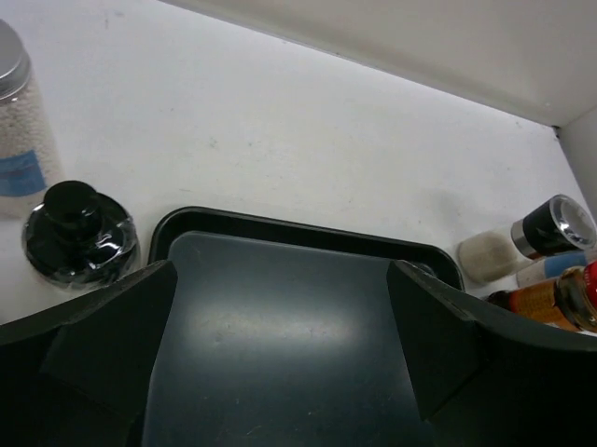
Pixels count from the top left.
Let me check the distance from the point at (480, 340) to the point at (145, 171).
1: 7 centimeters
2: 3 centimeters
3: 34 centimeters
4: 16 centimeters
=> 3
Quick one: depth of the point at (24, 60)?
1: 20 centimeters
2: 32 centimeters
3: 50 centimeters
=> 1
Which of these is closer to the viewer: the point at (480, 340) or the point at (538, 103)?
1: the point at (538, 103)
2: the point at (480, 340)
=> 2
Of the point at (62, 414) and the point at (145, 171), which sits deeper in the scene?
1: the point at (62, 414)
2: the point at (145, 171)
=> 2
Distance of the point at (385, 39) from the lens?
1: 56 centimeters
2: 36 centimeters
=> 1
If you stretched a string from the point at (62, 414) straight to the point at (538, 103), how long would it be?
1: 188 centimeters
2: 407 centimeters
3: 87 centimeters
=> 3
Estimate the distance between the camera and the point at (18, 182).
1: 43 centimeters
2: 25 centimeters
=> 2
